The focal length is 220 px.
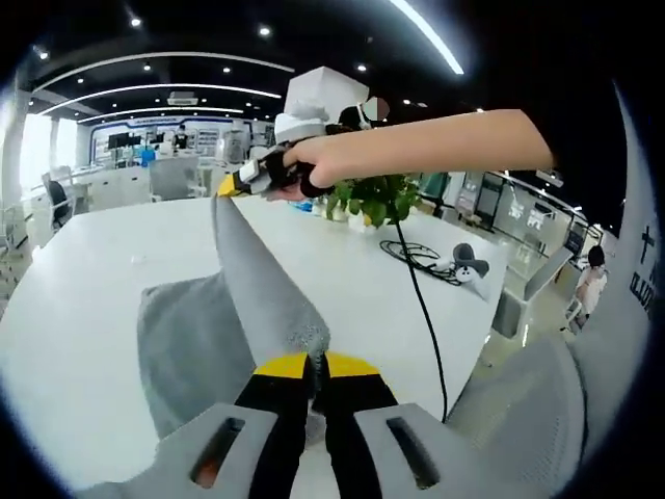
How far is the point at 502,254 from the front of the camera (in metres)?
1.140

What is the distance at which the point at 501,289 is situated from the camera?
0.614 m

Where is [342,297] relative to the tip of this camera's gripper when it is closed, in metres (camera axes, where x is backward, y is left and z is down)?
(-0.312, -0.036, 0.038)

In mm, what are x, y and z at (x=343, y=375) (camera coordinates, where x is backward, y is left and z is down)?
(-83, -8, 52)

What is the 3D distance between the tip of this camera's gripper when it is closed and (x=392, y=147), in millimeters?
181

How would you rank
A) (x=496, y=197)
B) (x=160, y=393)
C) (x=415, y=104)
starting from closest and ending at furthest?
(x=160, y=393), (x=415, y=104), (x=496, y=197)

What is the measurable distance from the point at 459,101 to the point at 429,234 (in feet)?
11.795

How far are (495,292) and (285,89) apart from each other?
5.371 m

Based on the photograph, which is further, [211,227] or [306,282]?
[211,227]

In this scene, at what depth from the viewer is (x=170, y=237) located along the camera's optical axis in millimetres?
522

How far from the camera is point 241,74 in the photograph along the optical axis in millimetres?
3232

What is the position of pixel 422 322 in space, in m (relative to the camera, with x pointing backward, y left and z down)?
(-0.400, -0.196, 0.139)

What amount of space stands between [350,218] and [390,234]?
0.195 m

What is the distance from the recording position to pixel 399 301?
45.6 cm

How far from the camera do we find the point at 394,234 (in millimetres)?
930

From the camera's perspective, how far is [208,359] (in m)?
0.236

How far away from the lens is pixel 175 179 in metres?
1.850

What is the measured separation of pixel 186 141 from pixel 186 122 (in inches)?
23.74

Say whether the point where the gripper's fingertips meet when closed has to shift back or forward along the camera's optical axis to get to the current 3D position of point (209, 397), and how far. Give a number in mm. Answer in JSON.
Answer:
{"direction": "forward", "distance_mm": 63}

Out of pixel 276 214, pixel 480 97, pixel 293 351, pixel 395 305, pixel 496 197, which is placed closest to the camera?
pixel 293 351

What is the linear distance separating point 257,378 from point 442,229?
148.5cm

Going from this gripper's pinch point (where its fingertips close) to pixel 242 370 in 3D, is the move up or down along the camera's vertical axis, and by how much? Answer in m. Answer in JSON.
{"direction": "down", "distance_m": 0.097}

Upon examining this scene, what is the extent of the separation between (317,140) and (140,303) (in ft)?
1.275

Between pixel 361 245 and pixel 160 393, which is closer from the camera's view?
pixel 160 393

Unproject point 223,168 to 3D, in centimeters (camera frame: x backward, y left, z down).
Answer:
(-236.0, 124.8, -104.2)

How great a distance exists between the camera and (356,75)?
9.618ft
